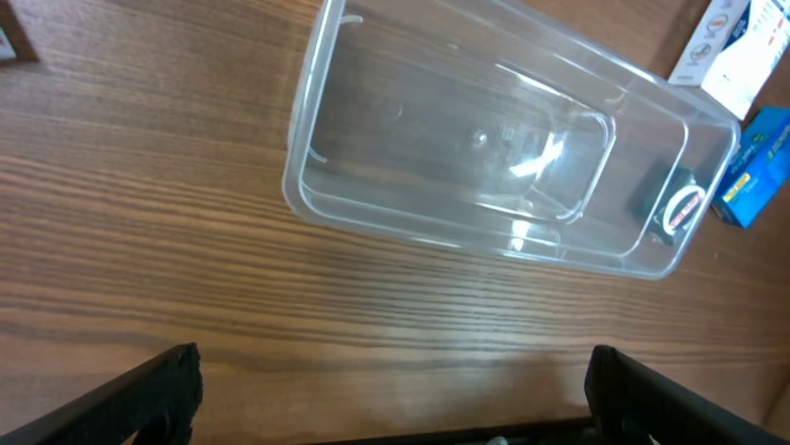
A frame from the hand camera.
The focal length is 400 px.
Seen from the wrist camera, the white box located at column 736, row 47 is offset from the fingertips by 295 millimeters right.
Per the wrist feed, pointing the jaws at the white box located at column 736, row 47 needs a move up.
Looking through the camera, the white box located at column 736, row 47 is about 343 millimeters away.
